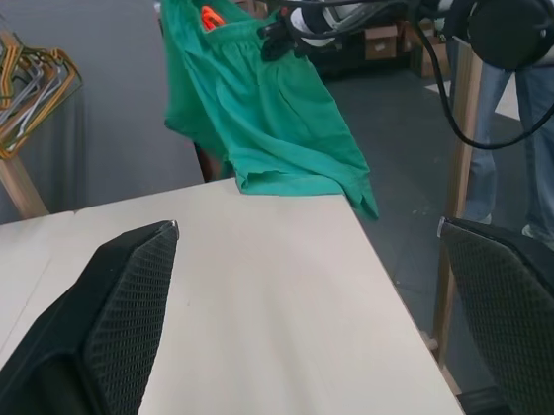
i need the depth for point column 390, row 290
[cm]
37.5 centimeters
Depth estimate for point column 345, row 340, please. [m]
0.337 meters
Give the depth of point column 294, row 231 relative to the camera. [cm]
47.8 centimeters
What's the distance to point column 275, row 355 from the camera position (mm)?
336 millimeters
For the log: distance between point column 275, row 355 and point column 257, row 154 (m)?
0.321 meters
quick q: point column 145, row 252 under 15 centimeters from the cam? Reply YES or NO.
YES
